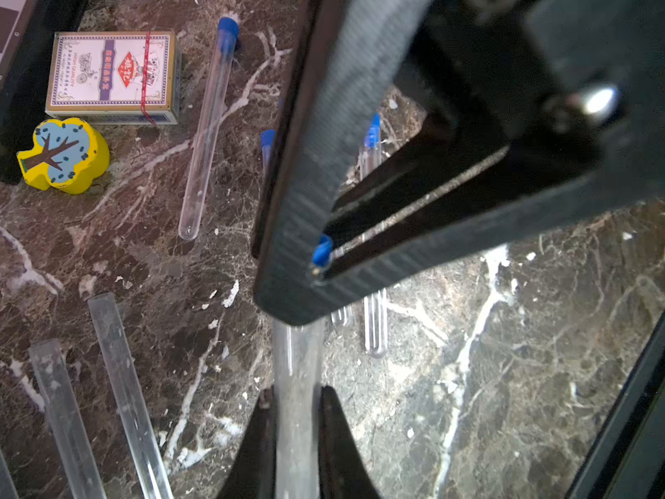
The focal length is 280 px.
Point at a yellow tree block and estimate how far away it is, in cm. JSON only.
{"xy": [66, 161], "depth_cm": 19.6}
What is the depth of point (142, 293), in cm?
19.8
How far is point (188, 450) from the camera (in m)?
0.18
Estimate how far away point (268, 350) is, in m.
0.19
